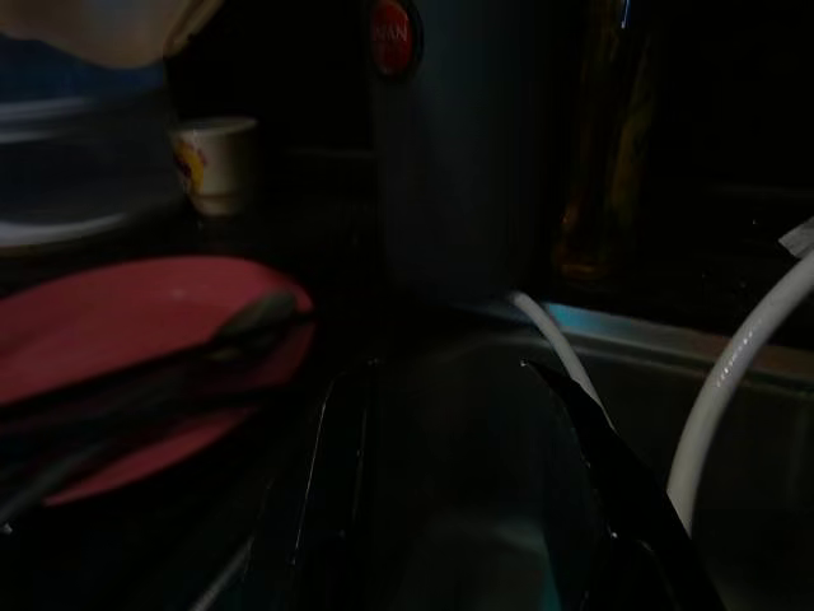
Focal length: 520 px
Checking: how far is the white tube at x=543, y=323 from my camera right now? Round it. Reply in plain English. About 13 inches.
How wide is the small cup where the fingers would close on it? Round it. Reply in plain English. Approximately 3 inches.
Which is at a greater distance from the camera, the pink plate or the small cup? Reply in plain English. I'd go with the small cup.
